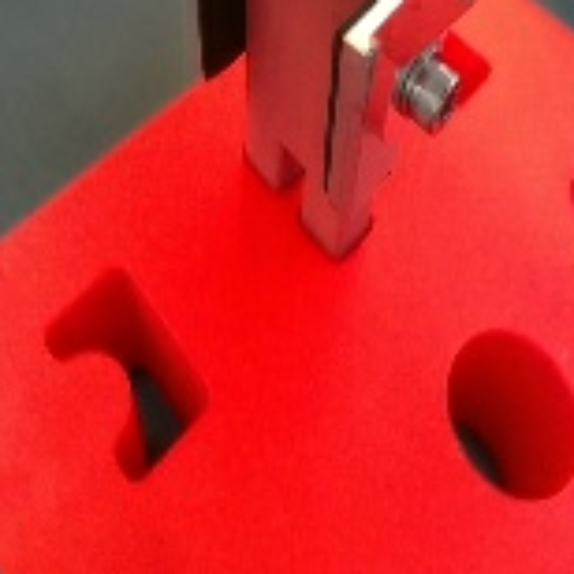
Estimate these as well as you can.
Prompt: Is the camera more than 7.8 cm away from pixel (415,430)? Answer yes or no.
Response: Yes

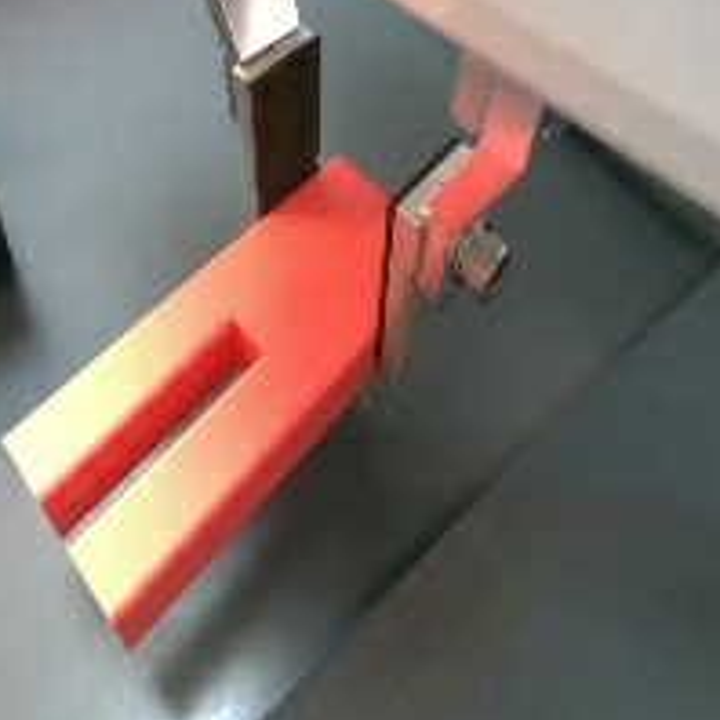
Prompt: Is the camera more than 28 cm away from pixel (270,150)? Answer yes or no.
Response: No

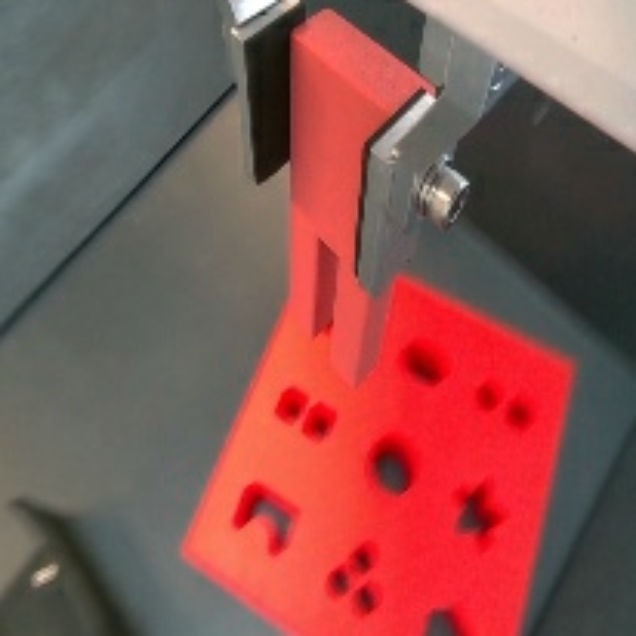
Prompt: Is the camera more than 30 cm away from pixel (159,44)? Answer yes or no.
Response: Yes

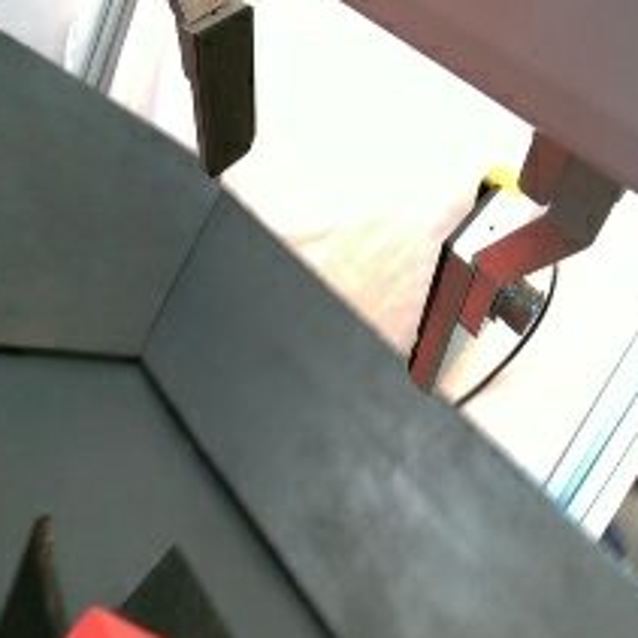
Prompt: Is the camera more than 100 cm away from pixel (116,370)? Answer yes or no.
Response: No

